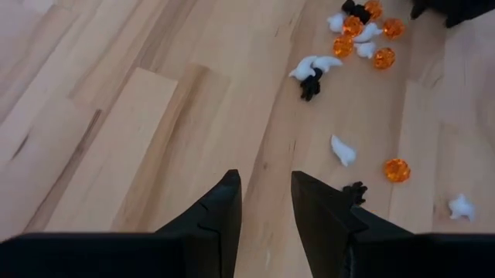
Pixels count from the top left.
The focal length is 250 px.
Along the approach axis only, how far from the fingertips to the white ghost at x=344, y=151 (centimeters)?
About 12.4 cm.

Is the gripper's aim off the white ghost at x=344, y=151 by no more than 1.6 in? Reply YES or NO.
NO.

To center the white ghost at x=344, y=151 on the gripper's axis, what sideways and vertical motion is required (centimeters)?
Right by 8.0 cm / down by 3.5 cm.

